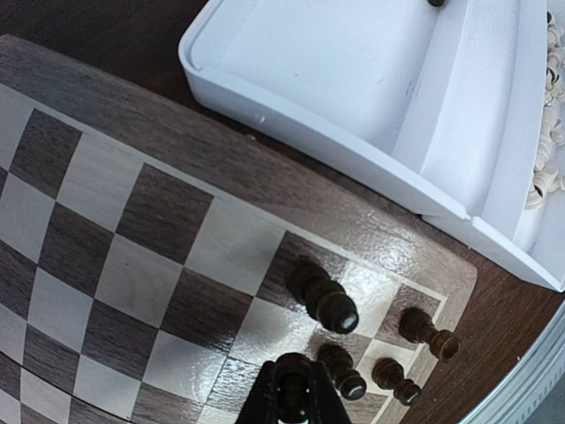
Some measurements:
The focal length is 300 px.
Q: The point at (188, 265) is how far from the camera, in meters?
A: 0.109 meters
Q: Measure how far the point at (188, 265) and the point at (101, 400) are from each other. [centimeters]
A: 8.5 centimeters
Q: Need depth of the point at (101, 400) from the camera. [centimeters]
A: 10.4 centimeters
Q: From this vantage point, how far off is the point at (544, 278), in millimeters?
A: 140 millimeters
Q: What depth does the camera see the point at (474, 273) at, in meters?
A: 0.143 meters
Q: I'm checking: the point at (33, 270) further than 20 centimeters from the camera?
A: no
